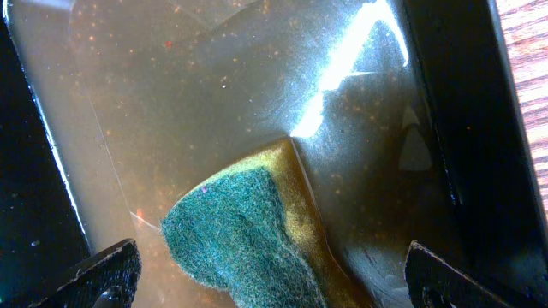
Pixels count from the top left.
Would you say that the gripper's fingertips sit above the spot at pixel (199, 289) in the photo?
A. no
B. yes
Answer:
B.
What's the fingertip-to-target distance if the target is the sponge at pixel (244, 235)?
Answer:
0.015 metres
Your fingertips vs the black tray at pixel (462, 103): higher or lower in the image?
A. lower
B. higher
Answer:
A.
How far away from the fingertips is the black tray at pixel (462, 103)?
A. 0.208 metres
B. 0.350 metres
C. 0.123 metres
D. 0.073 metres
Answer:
D.
